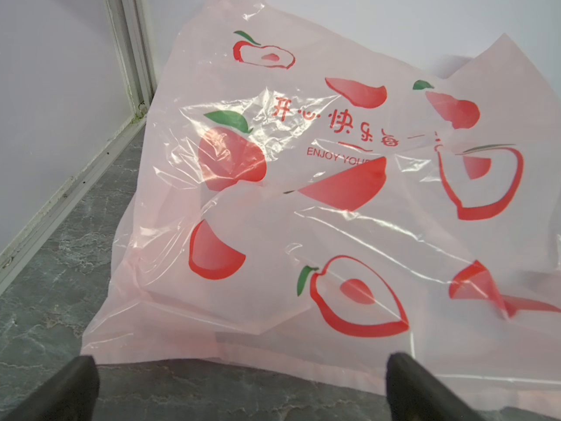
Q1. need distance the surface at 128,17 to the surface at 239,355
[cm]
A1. 41 centimetres

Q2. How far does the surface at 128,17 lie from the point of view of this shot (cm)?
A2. 36 centimetres

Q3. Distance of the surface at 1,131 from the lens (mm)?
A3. 230 millimetres

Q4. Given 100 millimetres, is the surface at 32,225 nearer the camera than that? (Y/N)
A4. N

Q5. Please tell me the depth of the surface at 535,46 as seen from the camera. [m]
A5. 0.38 metres

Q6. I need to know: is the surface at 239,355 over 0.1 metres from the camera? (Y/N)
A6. Y

